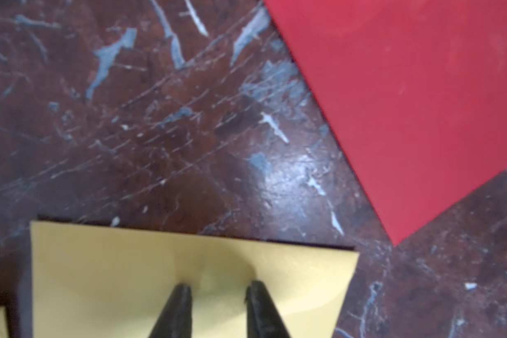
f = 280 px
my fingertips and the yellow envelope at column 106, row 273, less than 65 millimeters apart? Yep
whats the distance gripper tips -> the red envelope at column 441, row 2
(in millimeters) Roughly 108 millimeters.
